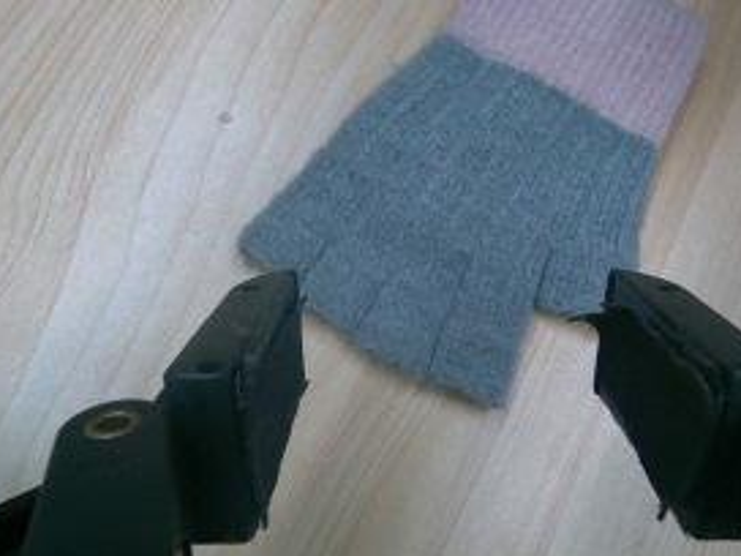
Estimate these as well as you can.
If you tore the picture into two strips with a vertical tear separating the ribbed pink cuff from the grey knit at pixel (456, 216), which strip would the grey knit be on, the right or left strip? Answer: left
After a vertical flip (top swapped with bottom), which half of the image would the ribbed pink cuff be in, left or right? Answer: right
